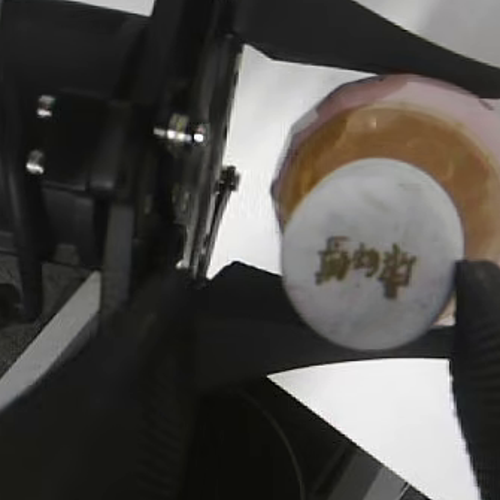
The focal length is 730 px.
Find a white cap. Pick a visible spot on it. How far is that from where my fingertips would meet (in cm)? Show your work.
Where the fingertips would meet: pixel (324, 320), depth ≈ 12.1 cm
White cap: pixel (373, 242), depth ≈ 11.9 cm
Forward = object depth - fingertip depth = 11.9 - 12.1 = -0.2 cm
Right of the fingertips ≈ 0.8 cm
Down from the fingertips ≈ -1.3 cm
Total distance = √(forward² + right² + down²) = √((-0.2)² + 0.8² + (-1.3)²) = 1.5 cm
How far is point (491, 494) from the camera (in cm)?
10.0
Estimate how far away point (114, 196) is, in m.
0.163
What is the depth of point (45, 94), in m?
0.161
